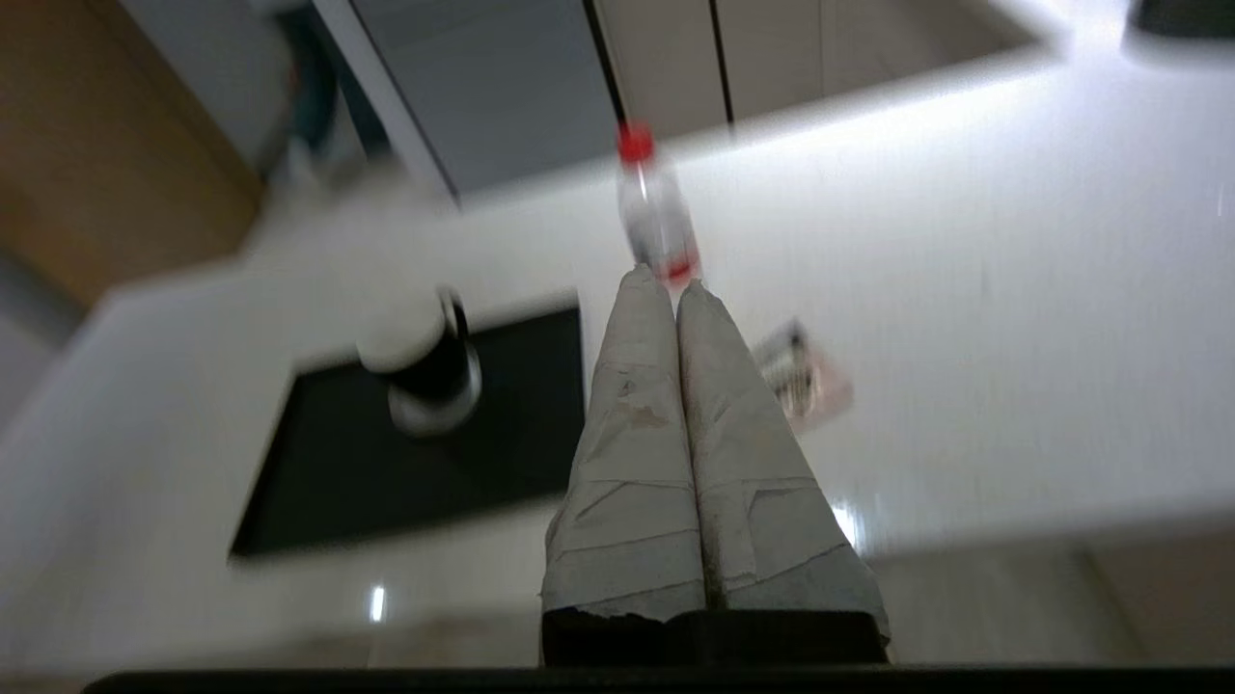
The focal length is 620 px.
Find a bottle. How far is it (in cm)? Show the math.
Position in the image: (653, 213)
Opposite edges: (620, 217), (682, 196)
Size in pixels = sqrt((682 - 620)**2 + (217 - 196)**2) = 65 px
True size ~ 5.7 cm
Depth = focal length * true size / size in pixels = 620 * 5.7 / 65 = 54.4 cm
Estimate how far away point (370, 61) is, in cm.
177.3
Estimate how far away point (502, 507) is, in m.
0.554
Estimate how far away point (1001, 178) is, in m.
0.659
